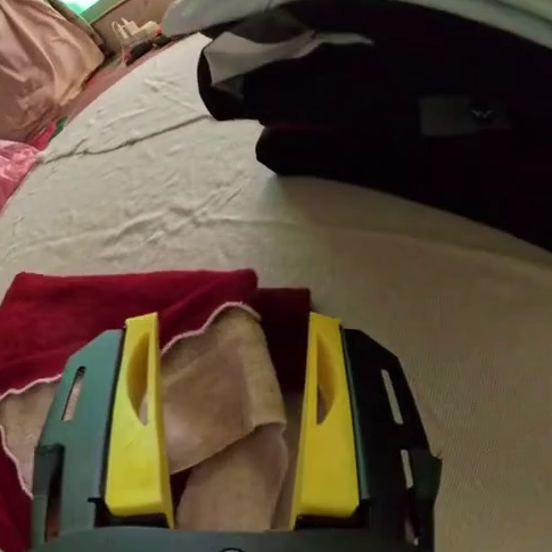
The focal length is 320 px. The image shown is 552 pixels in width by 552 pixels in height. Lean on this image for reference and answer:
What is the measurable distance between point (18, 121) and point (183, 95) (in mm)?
1667

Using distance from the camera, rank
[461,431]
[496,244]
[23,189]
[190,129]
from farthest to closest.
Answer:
[23,189]
[190,129]
[496,244]
[461,431]

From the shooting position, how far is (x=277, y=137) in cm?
28.9

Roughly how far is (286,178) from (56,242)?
0.39 metres

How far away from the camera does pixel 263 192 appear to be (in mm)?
324

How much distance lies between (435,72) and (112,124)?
0.65 metres

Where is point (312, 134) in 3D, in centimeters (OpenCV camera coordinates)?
(3.3, -12.1, 26.6)

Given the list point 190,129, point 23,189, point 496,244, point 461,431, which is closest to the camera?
point 461,431

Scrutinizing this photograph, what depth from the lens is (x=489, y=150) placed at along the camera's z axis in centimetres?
19.0

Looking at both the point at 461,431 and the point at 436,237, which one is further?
the point at 436,237

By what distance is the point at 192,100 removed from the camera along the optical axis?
0.50 meters

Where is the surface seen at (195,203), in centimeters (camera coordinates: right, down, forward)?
(-9.0, -8.5, 35.5)

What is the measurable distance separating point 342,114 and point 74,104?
1.69 metres

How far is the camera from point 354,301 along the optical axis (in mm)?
236

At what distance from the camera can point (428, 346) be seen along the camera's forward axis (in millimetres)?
202

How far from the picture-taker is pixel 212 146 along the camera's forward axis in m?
0.40

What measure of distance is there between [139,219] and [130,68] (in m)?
1.17

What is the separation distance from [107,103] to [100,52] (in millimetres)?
1290

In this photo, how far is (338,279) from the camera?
0.816ft

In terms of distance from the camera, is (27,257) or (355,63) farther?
(27,257)

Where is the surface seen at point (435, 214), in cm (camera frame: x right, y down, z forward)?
(13.2, -5.3, 25.0)

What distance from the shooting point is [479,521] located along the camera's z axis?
135mm
